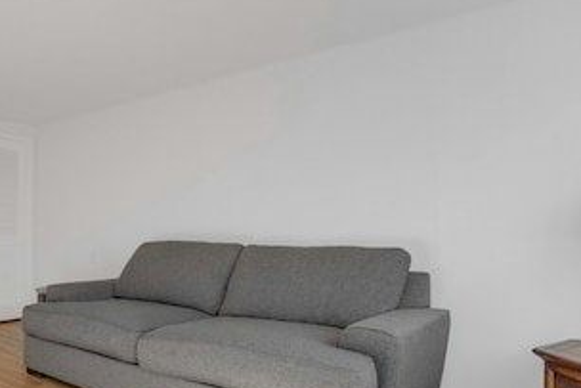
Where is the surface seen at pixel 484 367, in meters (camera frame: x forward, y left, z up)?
(2.95, -0.97, -0.94)

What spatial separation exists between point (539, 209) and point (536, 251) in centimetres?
21

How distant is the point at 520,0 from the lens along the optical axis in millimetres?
3020

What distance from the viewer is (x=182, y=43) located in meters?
3.19

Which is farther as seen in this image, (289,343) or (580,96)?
(580,96)

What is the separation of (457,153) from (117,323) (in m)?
2.10

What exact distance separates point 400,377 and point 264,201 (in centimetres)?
174

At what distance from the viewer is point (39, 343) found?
9.80ft

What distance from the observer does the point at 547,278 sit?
2849 mm

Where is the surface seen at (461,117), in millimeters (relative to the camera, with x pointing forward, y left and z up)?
(3124, -863, 391)

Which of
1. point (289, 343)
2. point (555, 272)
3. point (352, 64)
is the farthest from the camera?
point (352, 64)

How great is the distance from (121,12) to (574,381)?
2646 millimetres

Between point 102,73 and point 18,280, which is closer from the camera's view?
point 102,73

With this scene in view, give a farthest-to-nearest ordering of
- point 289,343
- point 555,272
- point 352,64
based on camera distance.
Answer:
point 352,64
point 555,272
point 289,343

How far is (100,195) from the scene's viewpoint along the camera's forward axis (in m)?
4.63

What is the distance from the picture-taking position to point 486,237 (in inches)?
118

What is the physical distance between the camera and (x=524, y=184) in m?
2.94

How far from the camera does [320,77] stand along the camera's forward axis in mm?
3545

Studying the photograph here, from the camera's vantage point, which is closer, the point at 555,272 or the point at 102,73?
the point at 555,272

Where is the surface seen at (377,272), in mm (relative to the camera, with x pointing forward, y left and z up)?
(2877, -423, -429)

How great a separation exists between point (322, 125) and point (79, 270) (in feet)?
9.30

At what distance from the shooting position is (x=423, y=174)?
319 centimetres

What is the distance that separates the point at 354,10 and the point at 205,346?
191 cm
